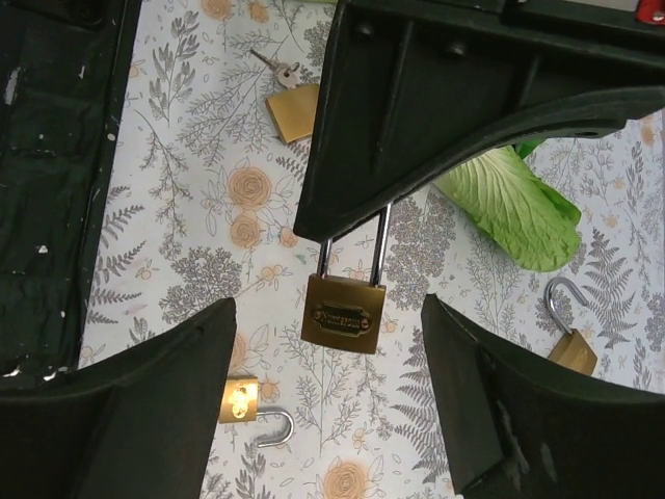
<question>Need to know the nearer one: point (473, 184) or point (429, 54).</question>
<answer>Point (429, 54).</answer>
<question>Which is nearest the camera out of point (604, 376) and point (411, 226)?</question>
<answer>Point (411, 226).</answer>
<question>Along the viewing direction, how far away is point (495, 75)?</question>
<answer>12.4 cm.</answer>
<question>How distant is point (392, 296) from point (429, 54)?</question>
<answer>30.9 cm.</answer>
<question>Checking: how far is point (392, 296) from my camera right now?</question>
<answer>41.5 cm.</answer>
